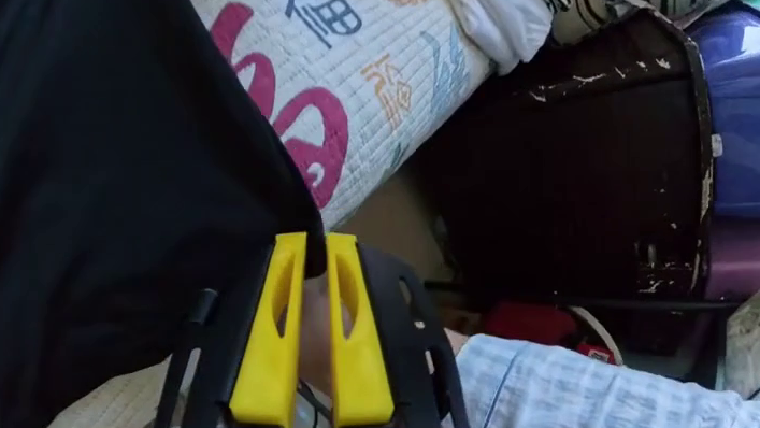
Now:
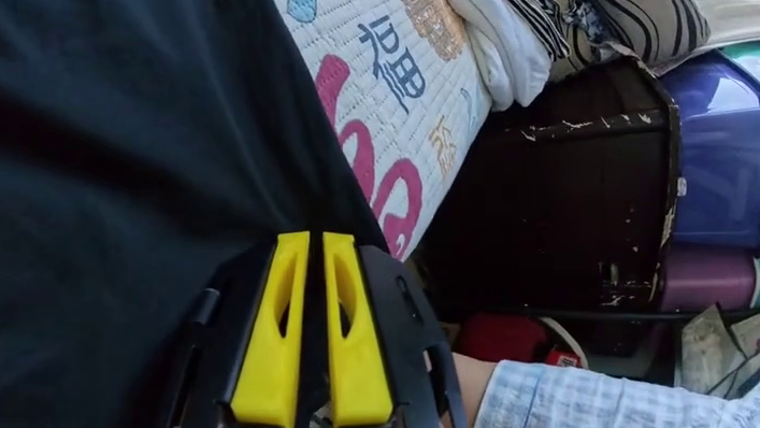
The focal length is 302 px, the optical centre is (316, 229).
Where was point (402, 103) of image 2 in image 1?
[323, 39]
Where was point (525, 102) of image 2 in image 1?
[526, 57]
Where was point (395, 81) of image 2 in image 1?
[316, 20]
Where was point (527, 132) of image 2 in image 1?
[536, 93]
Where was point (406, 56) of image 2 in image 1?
[338, 0]
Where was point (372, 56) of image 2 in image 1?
[285, 0]
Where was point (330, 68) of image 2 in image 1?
[231, 14]
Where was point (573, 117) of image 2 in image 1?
[584, 71]
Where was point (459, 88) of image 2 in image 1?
[418, 32]
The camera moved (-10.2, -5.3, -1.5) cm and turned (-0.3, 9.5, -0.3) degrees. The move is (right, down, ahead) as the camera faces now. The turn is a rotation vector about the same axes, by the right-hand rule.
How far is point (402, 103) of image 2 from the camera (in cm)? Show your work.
In image 1: (323, 39)
Lens distortion: too large to triangulate
Depth: about 23.4 cm
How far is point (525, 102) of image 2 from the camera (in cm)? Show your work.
In image 1: (526, 57)
Lens distortion: too large to triangulate
Depth: about 45.2 cm
